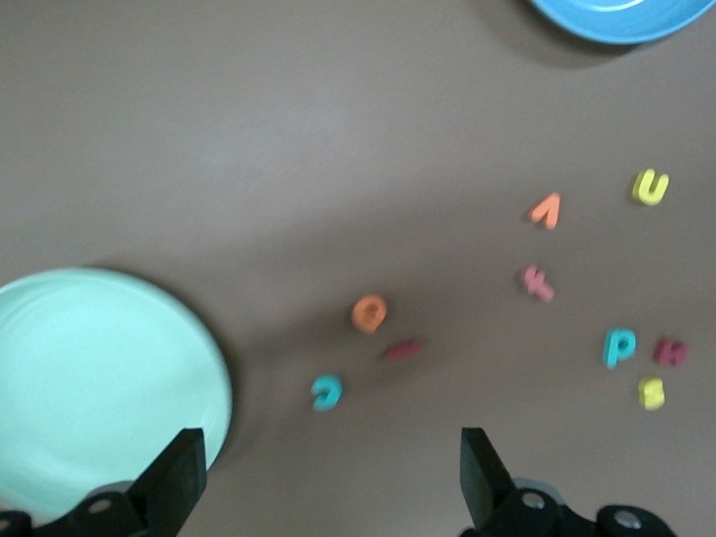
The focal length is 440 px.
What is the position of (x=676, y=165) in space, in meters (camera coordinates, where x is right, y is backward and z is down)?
(0.261, -0.356, -0.090)

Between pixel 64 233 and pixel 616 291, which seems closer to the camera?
pixel 64 233

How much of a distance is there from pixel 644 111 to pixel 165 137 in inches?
14.61

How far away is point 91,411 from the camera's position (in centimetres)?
33.2

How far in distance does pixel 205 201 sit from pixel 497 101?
23.3 centimetres

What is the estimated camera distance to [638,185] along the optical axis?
1.149 feet

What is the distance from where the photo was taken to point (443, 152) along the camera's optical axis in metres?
0.333

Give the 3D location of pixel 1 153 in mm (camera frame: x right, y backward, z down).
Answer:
(-249, -298, -83)

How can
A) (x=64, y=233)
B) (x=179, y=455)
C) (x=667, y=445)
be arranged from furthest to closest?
(x=667, y=445) → (x=64, y=233) → (x=179, y=455)

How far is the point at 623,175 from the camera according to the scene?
0.352 metres

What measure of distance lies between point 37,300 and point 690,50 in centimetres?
52.9

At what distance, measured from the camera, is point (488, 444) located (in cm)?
13.5

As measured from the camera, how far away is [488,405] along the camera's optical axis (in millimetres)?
378

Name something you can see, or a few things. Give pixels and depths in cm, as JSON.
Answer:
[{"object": "green plate", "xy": [101, 382], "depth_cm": 32.9}]

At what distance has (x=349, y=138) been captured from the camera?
1.058 ft

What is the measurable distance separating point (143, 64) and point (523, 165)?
288 mm

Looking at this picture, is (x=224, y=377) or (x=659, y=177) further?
(x=659, y=177)

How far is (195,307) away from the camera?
1.089 feet
